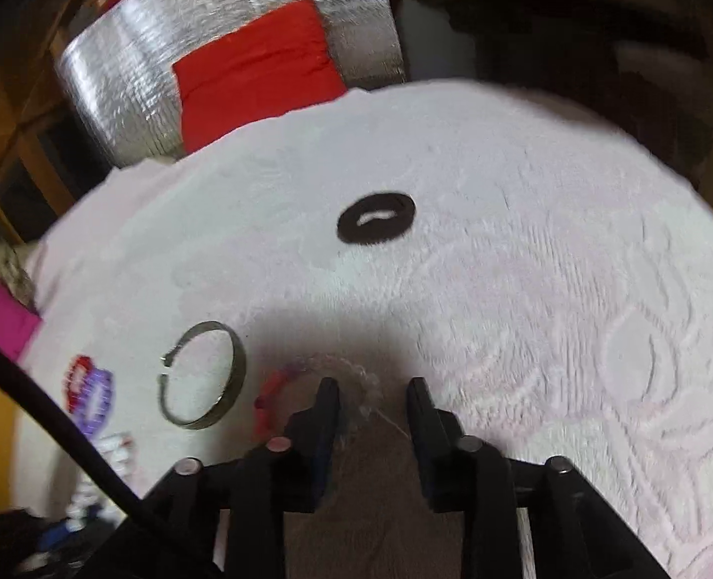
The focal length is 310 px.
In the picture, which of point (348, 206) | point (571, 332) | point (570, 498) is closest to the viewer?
point (570, 498)

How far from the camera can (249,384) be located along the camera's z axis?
0.463 feet

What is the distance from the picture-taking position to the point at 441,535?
0.08 metres

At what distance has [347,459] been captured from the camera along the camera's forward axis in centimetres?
10.8

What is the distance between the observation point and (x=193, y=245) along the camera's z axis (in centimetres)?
24.6

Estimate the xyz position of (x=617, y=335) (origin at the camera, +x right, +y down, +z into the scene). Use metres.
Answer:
(0.124, 0.020, 0.106)

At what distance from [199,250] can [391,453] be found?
0.22 m

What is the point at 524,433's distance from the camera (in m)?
0.10

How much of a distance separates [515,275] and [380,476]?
0.12 m

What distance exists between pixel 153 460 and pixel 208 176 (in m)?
0.37

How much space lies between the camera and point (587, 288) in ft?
0.41

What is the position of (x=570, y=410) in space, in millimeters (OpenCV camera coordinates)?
(86, 48, 95)

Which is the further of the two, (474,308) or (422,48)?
(422,48)

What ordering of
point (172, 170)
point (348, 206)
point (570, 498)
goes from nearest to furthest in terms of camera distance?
point (570, 498) < point (348, 206) < point (172, 170)

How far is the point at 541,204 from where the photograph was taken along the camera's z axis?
0.17 metres

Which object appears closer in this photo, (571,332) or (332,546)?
(332,546)

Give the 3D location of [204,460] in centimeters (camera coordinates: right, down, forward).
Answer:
(-7.5, 8.1, 11.8)

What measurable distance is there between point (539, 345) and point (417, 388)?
0.199 ft

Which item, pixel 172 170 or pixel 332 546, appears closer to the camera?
pixel 332 546

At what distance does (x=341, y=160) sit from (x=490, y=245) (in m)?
0.17

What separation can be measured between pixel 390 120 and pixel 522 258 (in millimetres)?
257

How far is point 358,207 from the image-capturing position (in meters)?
0.20

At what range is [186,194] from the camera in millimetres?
361
